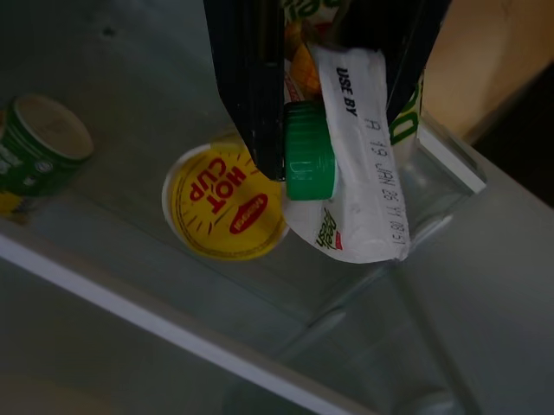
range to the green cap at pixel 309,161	8.1 centimetres
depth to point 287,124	8.3 centimetres
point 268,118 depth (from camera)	7.8 centimetres
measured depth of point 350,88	6.8 centimetres
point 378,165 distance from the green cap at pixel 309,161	1.6 centimetres
